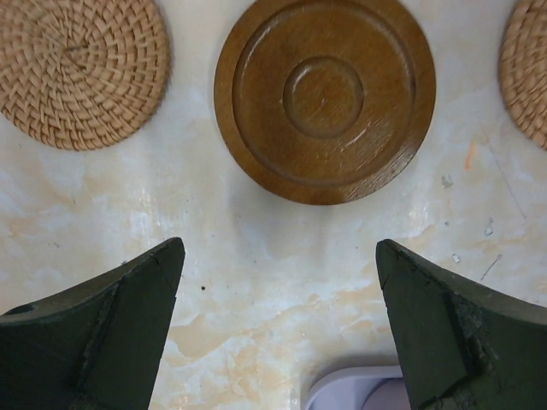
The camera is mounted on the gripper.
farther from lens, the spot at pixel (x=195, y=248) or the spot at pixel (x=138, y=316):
the spot at pixel (x=195, y=248)
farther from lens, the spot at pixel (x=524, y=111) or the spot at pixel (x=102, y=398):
the spot at pixel (x=524, y=111)
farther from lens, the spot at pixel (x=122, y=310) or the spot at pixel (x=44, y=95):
the spot at pixel (x=44, y=95)
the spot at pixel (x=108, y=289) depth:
9.0 cm
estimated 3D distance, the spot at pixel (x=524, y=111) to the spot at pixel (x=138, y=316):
20.1 cm
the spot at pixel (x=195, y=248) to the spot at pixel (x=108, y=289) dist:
10.5 cm
